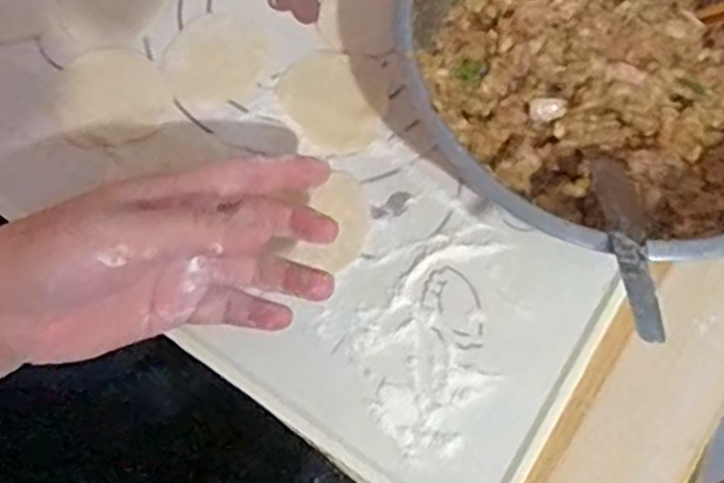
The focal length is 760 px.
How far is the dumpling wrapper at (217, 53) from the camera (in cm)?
44.8
